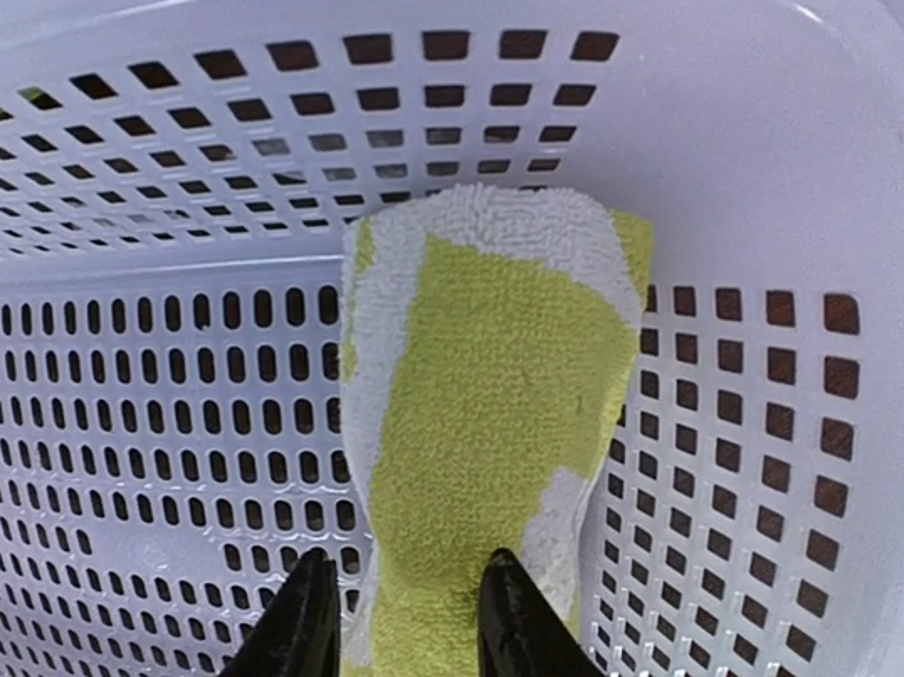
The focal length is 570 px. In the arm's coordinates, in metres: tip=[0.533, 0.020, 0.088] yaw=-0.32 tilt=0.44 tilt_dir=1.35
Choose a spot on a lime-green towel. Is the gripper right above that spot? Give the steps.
Lime-green towel: at (496, 299)
Going straight down, the gripper lands at: (408, 567)
Gap right in the picture: about 0.016 m
Gap up in the picture: about 0.050 m
Picture right, in the arm's axes = (cos(yaw), sin(yaw)) = (cos(-0.32), sin(-0.32)) = (0.949, -0.315)
Picture up, in the arm's axes = (-sin(yaw), cos(yaw)) = (0.315, 0.949)
Move = gap right * picture right + gap up * picture up = 0.016 * (0.949, -0.315) + 0.050 * (0.315, 0.949) = (0.031, 0.042) m
Target = tip + move = (0.533, 0.020) + (0.031, 0.042) = (0.564, 0.062) m
Distance to move = sqrt(0.031^2 + 0.042^2) = 0.052 m
Lined up (within 0.02 m)? 0.052 >= 0.02, so no
